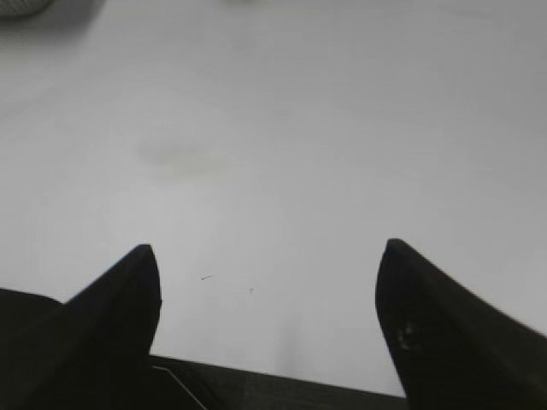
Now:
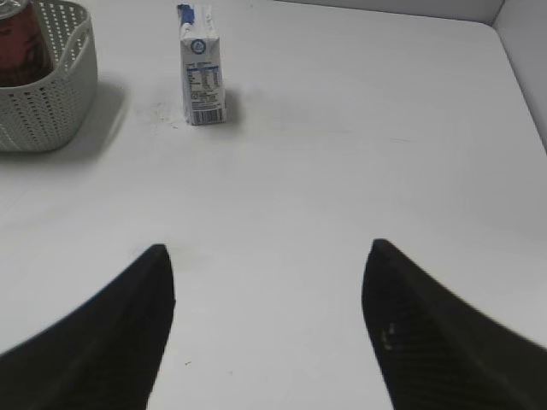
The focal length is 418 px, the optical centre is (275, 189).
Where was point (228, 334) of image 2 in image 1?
[246, 247]
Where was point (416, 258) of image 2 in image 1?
[464, 167]
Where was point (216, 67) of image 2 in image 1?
out of view
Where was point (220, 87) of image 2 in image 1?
out of view
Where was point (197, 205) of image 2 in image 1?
[208, 95]
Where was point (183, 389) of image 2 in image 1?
[199, 302]
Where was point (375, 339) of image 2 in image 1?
on the gripper
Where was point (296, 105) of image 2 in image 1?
out of view
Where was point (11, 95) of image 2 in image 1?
out of view
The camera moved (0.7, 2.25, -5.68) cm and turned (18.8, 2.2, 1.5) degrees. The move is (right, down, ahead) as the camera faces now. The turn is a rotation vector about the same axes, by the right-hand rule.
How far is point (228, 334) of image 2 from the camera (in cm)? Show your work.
Match in image 1: (246, 247)
Lens distortion: small
With the camera's turn undone = (246, 247) rotated by (-18.8, -2.2, -1.5) degrees = (229, 401)
Parallax in y = 401 - 334 = 67 px
Pixels from centre = 401 - 189 = 212 px
Depth = (focal length * move down - pixels from centre * move ahead) / parallax = (418 * 2.25 - 212 * (-5.68)) / 67 = (940.5 - (-1204.16)) / 67 = 2144.66 / 67 = 32.0 cm
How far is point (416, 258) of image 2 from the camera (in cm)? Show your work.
Match in image 1: (464, 167)
Lens distortion: small
With the camera's turn undone = (464, 167) rotated by (-18.8, -2.2, -1.5) degrees = (452, 301)
Parallax in y = 301 - 258 = 43 px
Pixels from centre = 301 - 189 = 112 px
Depth = (focal length * move down - pixels from centre * move ahead) / parallax = (418 * 2.25 - 112 * (-5.68)) / 43 = (940.5 - (-636.16)) / 43 = 1576.66 / 43 = 36.7 cm
